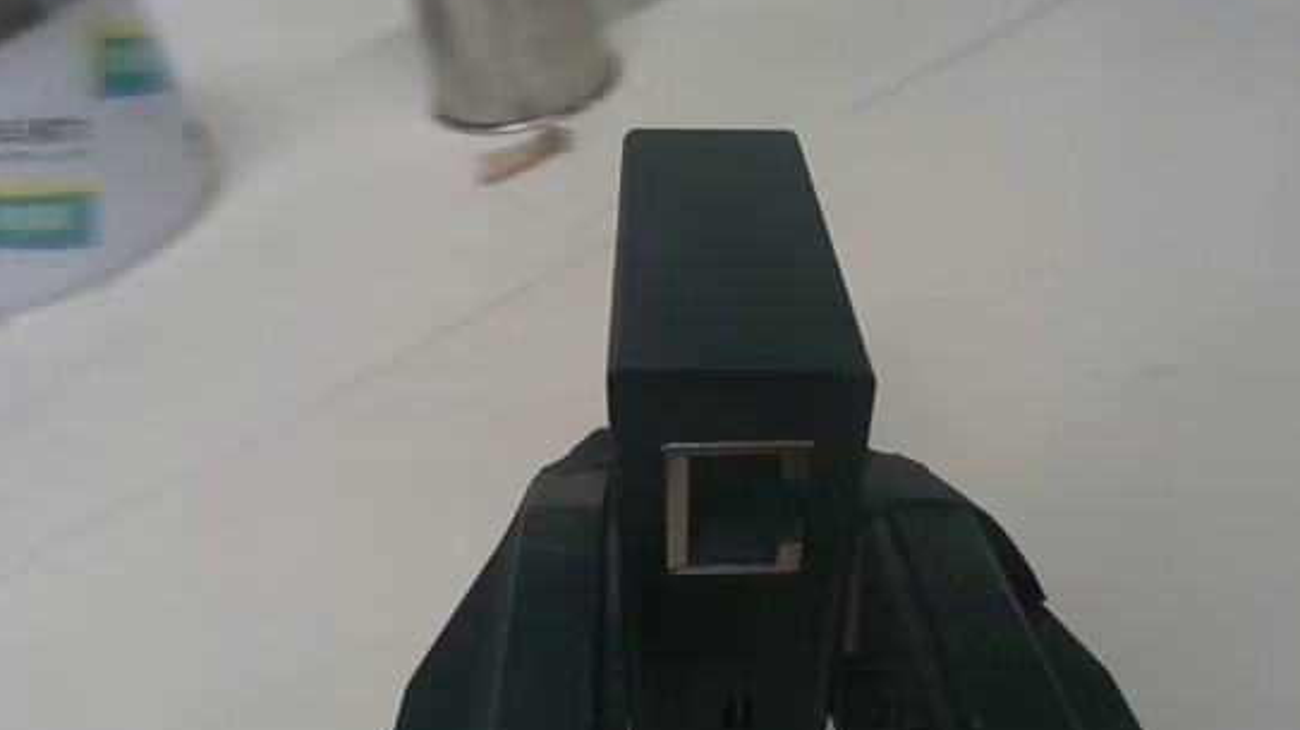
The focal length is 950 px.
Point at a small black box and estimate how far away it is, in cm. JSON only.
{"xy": [740, 365], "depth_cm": 6.7}
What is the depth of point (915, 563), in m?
0.069
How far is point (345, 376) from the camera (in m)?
0.231
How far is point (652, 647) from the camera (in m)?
0.078
